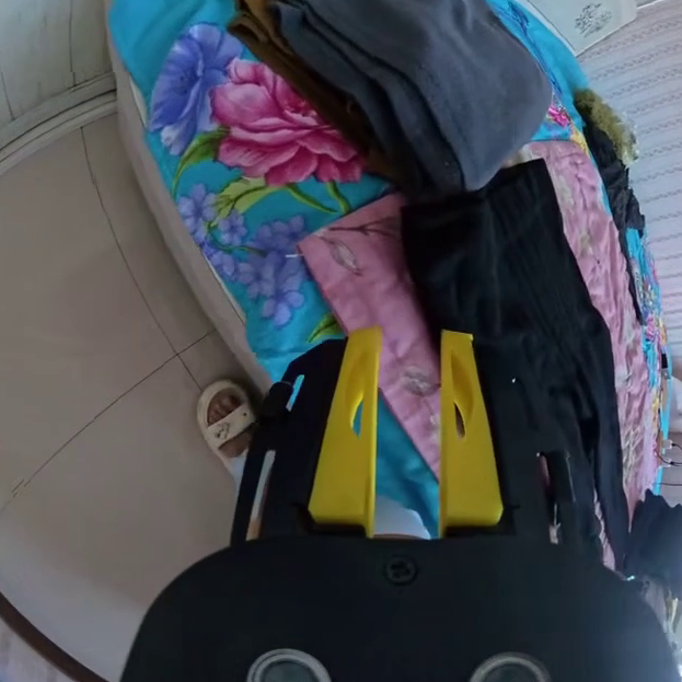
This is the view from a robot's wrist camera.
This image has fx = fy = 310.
**Question:** Of the spot at pixel (661, 383) and the spot at pixel (314, 125), which one is farther from the camera?
**Answer:** spot at pixel (661, 383)

**Question:** Does the spot at pixel (578, 193) appear deeper in the image than the spot at pixel (663, 381)?
**Answer:** no

**Question:** Now determine: the spot at pixel (430, 434) or the spot at pixel (536, 259), which is farther from the camera?
**Answer:** spot at pixel (536, 259)

**Question:** In this picture, how far from the camera is the spot at pixel (527, 251), in millimetres? Just the number.
**Answer:** 296

**Question:** What is the direct line distance between the spot at pixel (527, 251) and the spot at pixel (578, 193), in millimetres? Just the number.
**Answer:** 443

